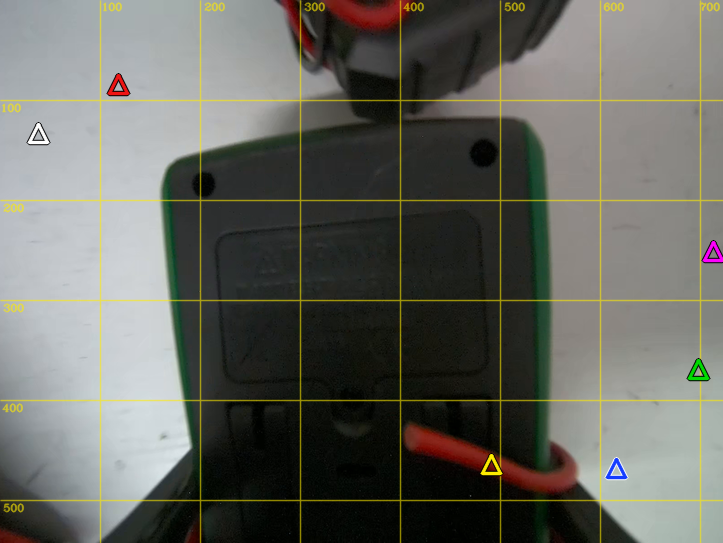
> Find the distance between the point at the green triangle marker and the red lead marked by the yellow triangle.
0.105 m
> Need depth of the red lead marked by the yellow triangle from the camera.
0.061 m
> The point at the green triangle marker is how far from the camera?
0.106 m
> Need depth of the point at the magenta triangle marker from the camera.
0.103 m
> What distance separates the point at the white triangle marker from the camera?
0.106 m
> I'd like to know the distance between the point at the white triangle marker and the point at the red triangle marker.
0.032 m
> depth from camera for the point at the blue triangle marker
0.110 m
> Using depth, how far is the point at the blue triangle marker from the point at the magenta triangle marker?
0.079 m
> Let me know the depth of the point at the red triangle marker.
0.104 m
